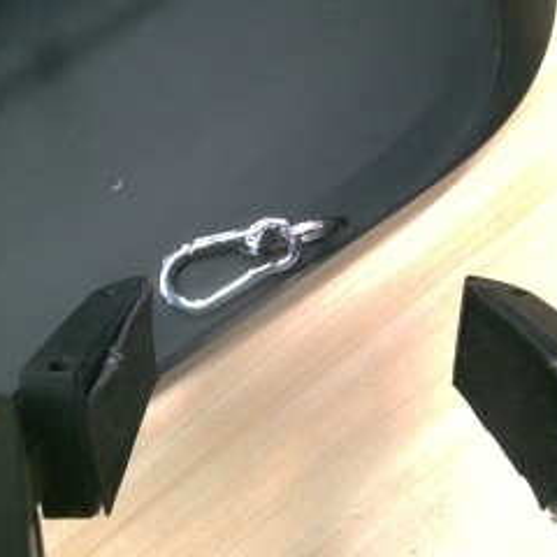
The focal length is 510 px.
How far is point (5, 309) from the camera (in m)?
0.163
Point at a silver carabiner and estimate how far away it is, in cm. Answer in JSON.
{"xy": [270, 235], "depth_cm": 17.2}
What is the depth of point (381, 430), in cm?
17.2
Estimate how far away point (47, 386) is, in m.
0.067
